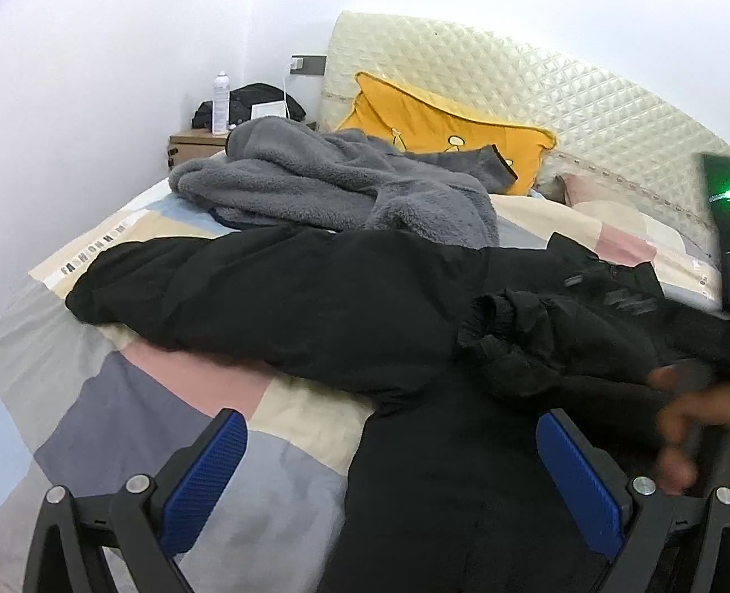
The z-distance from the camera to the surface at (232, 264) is 32.0 centimeters.
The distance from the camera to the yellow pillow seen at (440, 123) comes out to 89.6 centimeters.
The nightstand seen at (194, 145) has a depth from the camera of 99.5 centimeters.
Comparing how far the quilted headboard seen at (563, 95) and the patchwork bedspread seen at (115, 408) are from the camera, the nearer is the patchwork bedspread.
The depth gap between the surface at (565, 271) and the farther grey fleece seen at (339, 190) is 15.8 centimeters.
